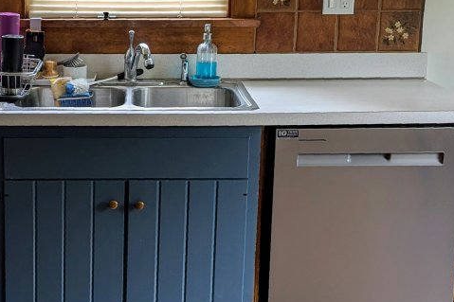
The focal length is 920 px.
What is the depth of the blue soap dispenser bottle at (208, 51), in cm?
342.4
